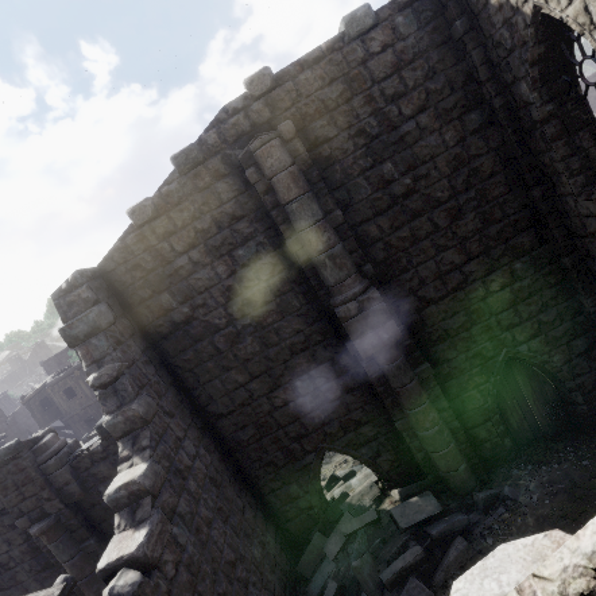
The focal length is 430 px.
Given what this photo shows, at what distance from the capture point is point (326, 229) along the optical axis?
9.03m

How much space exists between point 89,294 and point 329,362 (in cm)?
540

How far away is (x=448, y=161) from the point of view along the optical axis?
9.23 metres

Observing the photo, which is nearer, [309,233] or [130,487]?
[130,487]

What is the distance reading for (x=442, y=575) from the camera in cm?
846

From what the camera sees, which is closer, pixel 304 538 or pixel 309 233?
pixel 309 233

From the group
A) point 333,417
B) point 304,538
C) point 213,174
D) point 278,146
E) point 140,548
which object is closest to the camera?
point 140,548

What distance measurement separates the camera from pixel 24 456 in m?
10.4

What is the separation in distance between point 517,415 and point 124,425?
29.9 ft

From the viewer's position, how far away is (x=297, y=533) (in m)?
11.1

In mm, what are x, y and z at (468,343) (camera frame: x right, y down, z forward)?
(3992, 1067, 9992)

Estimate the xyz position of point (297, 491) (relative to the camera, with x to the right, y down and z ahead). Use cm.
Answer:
(-2, 493, 1087)

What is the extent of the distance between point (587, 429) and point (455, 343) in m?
3.99

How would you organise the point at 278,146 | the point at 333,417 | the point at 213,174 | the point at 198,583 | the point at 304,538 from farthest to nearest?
the point at 304,538, the point at 333,417, the point at 213,174, the point at 278,146, the point at 198,583

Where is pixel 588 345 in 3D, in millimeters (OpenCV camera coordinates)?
(6792, 1128, 9906)

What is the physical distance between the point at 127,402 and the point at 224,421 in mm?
2753

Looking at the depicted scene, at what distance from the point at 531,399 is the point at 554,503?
251 cm

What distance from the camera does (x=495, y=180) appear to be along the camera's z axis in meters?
9.26

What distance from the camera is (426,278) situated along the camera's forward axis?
973 cm

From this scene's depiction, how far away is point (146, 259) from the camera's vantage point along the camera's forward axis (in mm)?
9741

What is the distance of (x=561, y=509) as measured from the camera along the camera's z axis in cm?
845

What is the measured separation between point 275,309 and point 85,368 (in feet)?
13.4

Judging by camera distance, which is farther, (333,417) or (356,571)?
(333,417)
